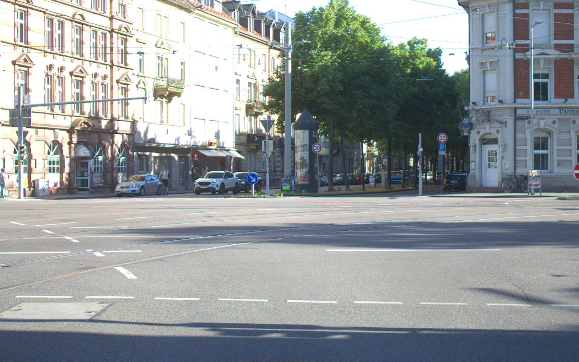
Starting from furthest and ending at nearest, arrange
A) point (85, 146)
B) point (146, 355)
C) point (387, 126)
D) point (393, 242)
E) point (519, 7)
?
1. point (387, 126)
2. point (85, 146)
3. point (519, 7)
4. point (393, 242)
5. point (146, 355)

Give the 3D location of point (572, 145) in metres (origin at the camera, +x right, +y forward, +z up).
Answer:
(15.84, 57.48, 1.75)

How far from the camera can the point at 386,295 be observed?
1154 cm

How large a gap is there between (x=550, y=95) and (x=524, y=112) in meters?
6.76

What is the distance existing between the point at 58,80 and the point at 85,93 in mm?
3244

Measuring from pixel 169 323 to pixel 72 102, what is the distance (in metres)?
50.2

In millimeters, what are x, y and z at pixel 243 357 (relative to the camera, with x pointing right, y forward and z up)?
(-336, 7885, -1366)

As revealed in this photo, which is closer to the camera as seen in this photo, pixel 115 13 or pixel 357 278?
pixel 357 278

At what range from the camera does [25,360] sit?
7.53 m

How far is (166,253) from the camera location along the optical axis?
638 inches

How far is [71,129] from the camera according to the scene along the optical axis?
219 feet

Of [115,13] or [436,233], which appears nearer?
[436,233]

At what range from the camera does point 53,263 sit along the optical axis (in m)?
14.6

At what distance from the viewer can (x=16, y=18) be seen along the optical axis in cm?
6007

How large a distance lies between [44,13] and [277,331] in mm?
57118

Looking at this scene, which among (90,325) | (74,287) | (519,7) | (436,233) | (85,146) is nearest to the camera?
(90,325)

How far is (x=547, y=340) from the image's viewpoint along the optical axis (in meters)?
8.99

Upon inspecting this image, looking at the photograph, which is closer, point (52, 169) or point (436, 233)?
point (436, 233)

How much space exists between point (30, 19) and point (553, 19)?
100 ft

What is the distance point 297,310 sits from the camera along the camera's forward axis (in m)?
10.3

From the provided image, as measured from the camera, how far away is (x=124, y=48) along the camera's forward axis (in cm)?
7351

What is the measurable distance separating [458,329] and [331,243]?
9.11 m

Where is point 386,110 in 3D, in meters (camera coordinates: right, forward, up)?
(6.65, 69.24, 4.47)
